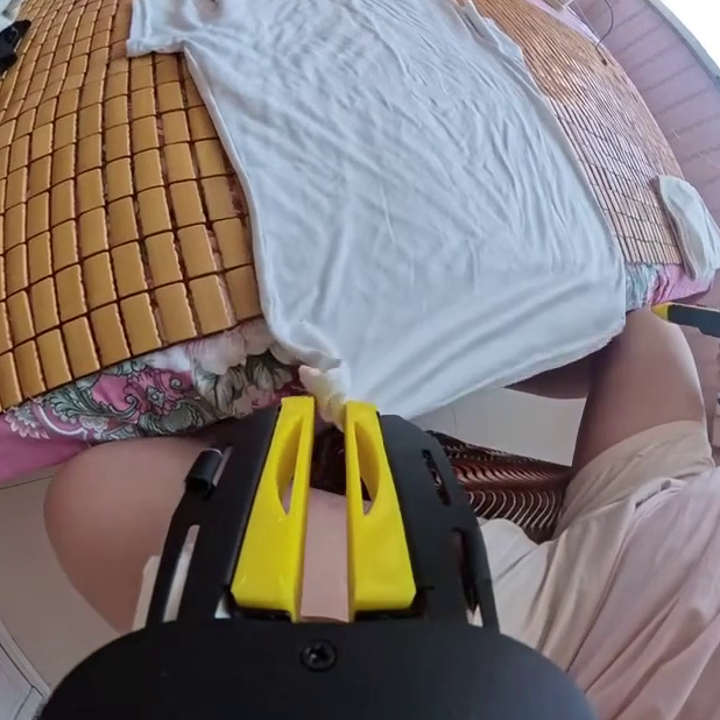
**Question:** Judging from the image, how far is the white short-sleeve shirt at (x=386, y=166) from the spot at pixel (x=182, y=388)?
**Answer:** About 9.3 in, straight-line.

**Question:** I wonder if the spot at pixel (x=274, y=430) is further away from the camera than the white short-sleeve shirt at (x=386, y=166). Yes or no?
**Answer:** no

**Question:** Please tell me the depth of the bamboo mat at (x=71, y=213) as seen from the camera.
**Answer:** Approximately 6.7 in.

